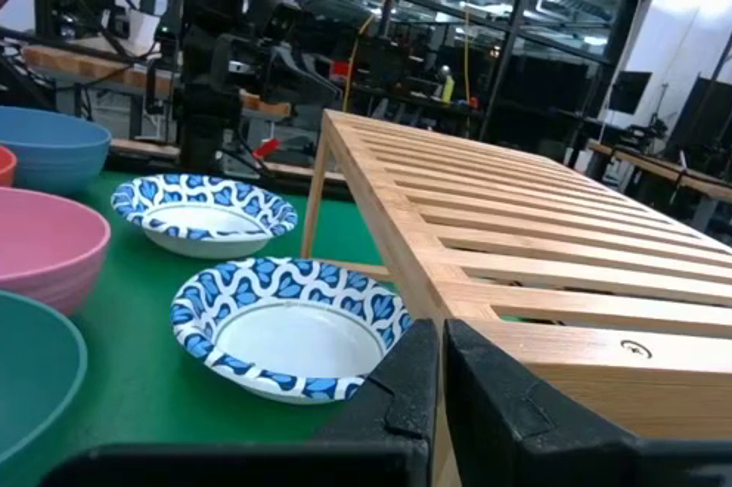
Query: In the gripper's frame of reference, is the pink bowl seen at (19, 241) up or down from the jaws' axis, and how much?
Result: The up/down offset of the pink bowl seen at (19, 241) from the tool axis, in the gripper's own frame, is 56 mm down.
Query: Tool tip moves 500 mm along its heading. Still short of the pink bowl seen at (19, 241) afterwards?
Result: Nope.
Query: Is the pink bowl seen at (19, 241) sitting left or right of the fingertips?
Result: To reach the pink bowl seen at (19, 241), the hand has to go left.
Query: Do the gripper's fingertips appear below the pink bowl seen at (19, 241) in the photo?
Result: Yep.
